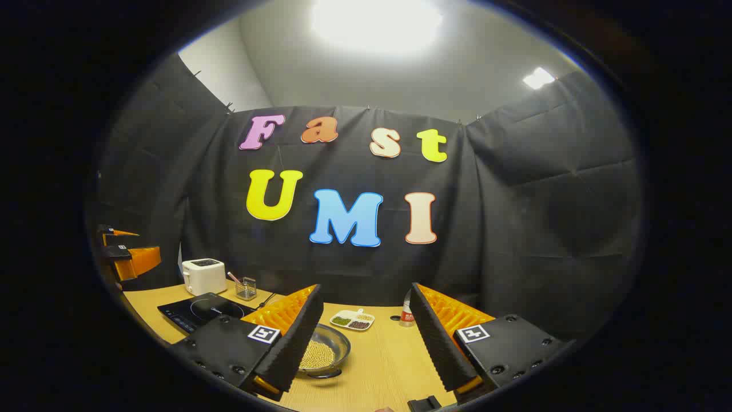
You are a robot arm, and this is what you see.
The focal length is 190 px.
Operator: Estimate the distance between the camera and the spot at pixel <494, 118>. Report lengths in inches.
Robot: 34.0
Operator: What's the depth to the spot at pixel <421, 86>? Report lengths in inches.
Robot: 69.3
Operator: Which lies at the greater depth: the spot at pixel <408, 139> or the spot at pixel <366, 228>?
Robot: spot at pixel <408, 139>
